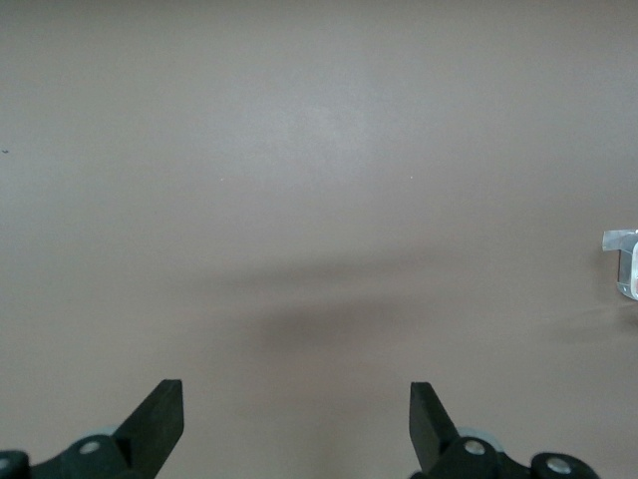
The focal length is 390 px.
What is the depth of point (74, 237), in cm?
57.4
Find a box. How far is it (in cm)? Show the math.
Pixel: (623, 262)
Edge pixels: (620, 230), (620, 292)
Size in pixels = 292 - 230 = 62 px
True size ≈ 9.7 cm
Distance = focal length * true size / size in pixels = 390 * 9.7 / 62 = 61.0 cm
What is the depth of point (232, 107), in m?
0.547
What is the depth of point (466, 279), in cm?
58.8
